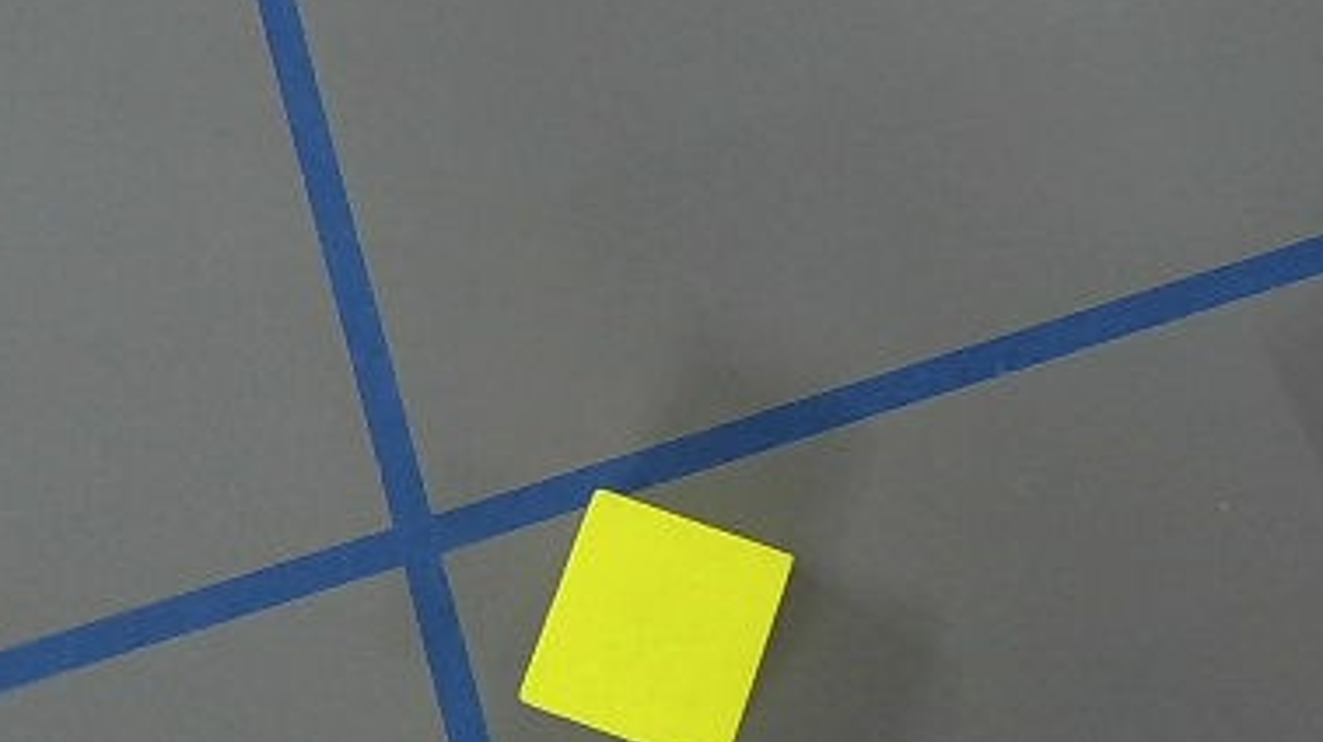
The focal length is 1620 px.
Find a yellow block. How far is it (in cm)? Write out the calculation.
Location: (666, 603)
Endpoints: (619, 737), (695, 522)
Span in the image = sqrt((695 - 619)**2 + (737 - 522)**2) = 228 px
Actual span ~ 5.1 cm
Distance from the camera = focal length * actual span / span in the image = 1620 * 5.1 / 228 = 36.2 cm
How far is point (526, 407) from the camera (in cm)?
43.8
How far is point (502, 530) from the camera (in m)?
0.431
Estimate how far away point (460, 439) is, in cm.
43.5
